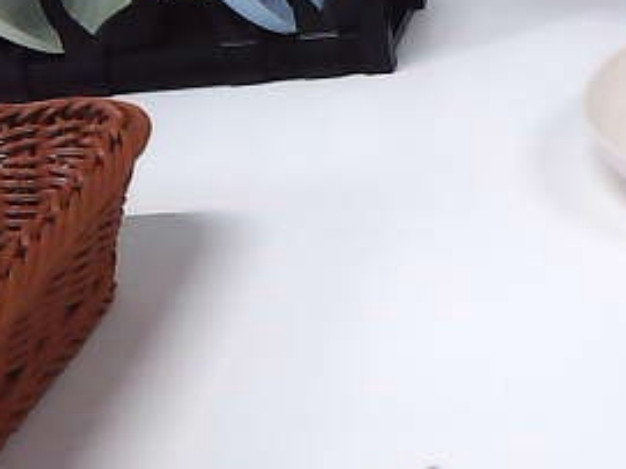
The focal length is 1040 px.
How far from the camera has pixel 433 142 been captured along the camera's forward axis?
0.487 metres

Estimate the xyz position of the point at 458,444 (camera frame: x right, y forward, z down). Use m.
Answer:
(0.042, 0.297, 0.061)

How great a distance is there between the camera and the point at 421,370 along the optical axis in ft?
1.092

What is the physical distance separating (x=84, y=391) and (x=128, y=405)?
0.81 inches

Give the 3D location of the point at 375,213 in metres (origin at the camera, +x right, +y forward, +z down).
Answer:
(0.026, 0.435, -0.009)

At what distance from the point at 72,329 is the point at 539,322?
160mm

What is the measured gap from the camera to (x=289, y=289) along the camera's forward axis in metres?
0.394

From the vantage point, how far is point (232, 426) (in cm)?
32.7

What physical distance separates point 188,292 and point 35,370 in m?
0.077

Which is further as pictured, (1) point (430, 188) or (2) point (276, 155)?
(2) point (276, 155)

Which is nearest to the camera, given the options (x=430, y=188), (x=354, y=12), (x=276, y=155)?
(x=430, y=188)

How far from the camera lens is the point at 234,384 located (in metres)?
0.347

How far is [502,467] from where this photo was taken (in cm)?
28.5

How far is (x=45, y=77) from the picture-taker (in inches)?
24.97

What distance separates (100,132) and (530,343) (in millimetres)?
179

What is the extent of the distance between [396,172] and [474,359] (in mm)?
152

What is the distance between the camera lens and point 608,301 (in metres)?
0.345

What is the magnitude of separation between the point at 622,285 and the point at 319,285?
112 mm

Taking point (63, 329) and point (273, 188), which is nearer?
point (63, 329)

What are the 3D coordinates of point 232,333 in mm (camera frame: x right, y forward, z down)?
(-29, 376, 36)

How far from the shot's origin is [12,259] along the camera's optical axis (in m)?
0.311

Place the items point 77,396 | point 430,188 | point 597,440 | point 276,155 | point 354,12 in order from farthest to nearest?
point 354,12 → point 276,155 → point 430,188 → point 77,396 → point 597,440

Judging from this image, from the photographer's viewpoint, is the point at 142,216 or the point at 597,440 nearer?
the point at 597,440
